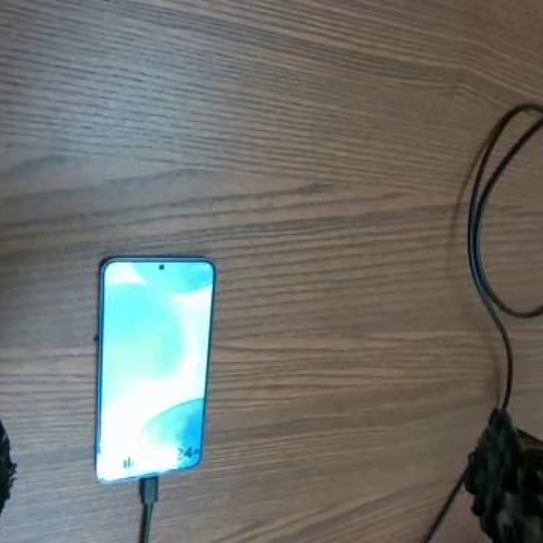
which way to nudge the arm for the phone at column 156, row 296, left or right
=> left
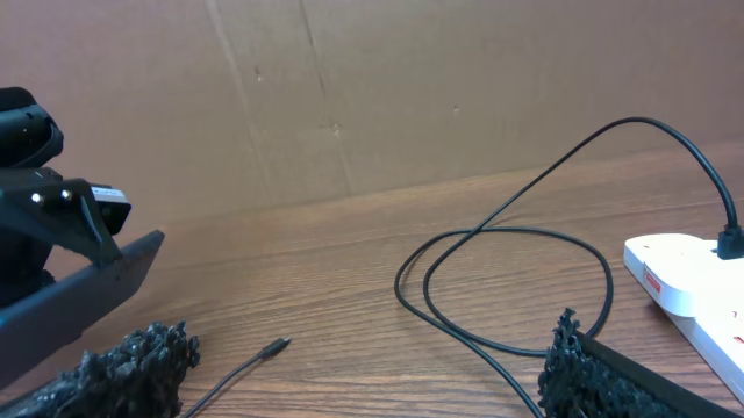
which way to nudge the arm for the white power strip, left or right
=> right
